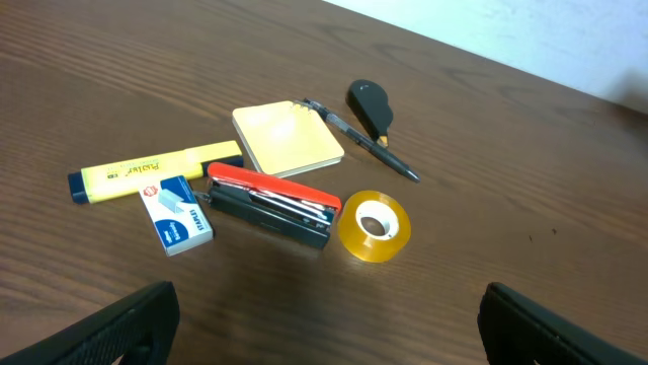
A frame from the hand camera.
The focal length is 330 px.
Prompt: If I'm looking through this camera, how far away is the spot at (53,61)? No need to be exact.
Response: 29 centimeters.

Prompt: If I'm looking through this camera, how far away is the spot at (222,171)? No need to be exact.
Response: 24 centimeters.

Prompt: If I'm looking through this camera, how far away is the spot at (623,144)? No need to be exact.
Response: 50 centimeters.

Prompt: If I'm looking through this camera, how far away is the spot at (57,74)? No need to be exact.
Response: 29 centimeters.

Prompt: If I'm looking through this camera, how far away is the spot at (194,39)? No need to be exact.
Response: 38 centimeters.

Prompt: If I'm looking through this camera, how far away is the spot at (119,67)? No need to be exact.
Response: 31 centimeters.

